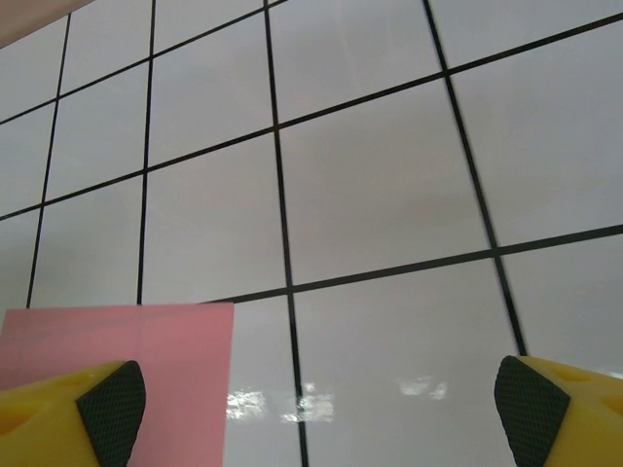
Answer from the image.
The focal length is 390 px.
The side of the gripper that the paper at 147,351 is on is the left.
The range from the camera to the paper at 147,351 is 0.220 meters.
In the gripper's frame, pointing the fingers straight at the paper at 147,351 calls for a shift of 0.097 meters left and 0.085 meters down.
